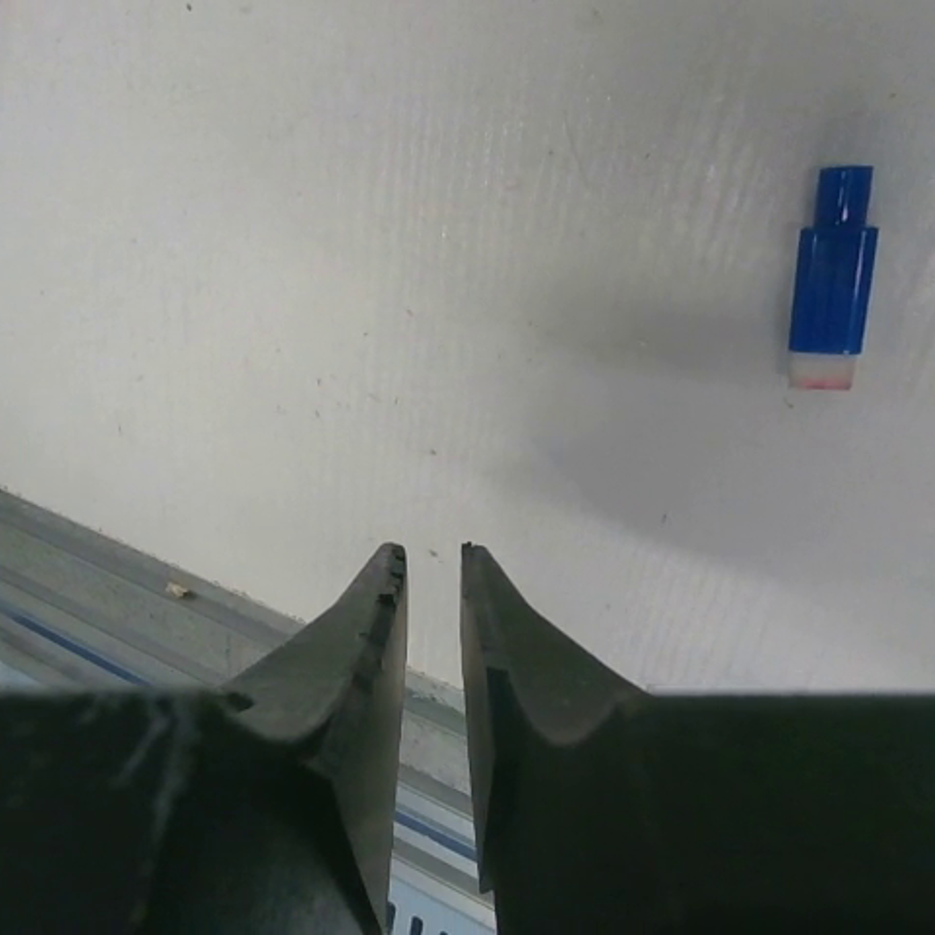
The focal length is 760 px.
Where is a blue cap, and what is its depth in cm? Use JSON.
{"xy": [834, 248], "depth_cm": 13.5}
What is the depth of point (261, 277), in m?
0.206
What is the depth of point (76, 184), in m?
0.225
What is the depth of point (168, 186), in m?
0.211
